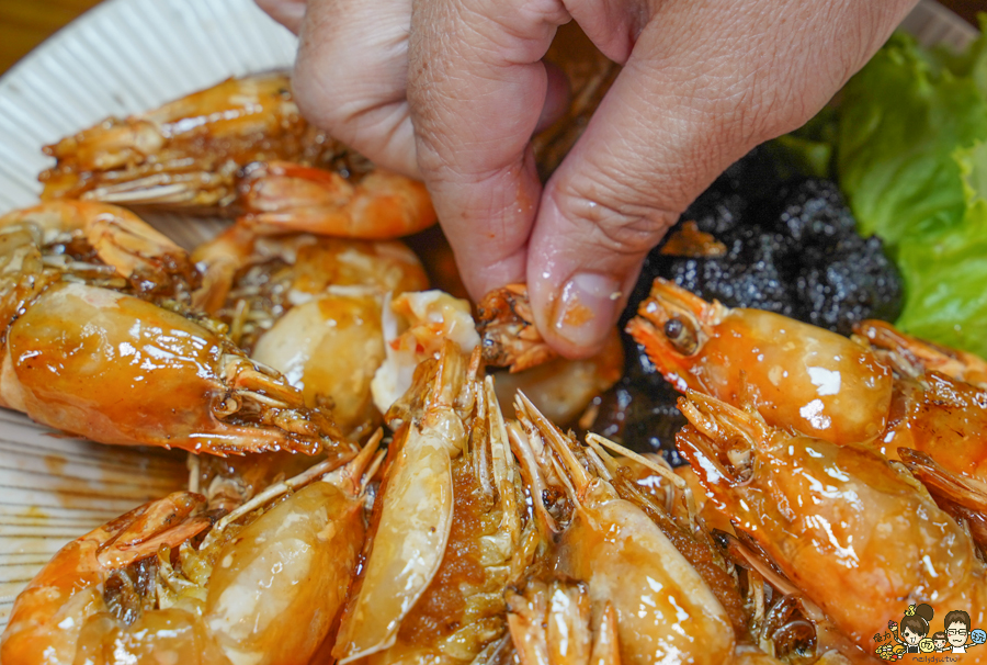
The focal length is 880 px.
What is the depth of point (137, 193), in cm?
15.1
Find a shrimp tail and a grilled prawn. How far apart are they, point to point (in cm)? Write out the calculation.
Shrimp tail: at (333, 201), depth ~ 15.3 cm
Grilled prawn: at (238, 166), depth ~ 15.8 cm
Offset in the image plane ~ 1.9 cm
Depth offset = 15.8 - 15.3 = 0.5 cm
Total distance = sqrt(offset in the image plane**2 + depth offset**2) = sqrt(1.9**2 + 0.5**2) = 2.0 cm
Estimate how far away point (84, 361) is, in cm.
11.6
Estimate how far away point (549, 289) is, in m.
0.130
